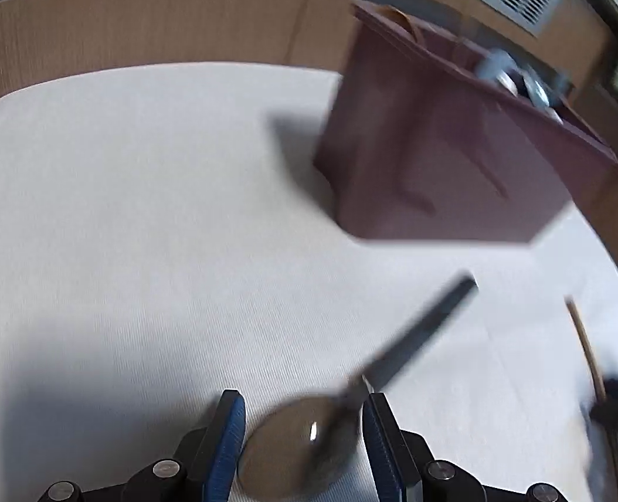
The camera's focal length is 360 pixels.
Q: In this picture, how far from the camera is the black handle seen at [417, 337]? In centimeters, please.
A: 15.6 cm
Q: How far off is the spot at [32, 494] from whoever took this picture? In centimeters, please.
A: 7.1 cm
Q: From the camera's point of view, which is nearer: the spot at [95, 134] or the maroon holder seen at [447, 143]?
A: the maroon holder seen at [447, 143]
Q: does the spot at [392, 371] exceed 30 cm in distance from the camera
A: no
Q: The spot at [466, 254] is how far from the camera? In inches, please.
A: 8.2 in
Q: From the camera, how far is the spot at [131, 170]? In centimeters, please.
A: 17.5 cm
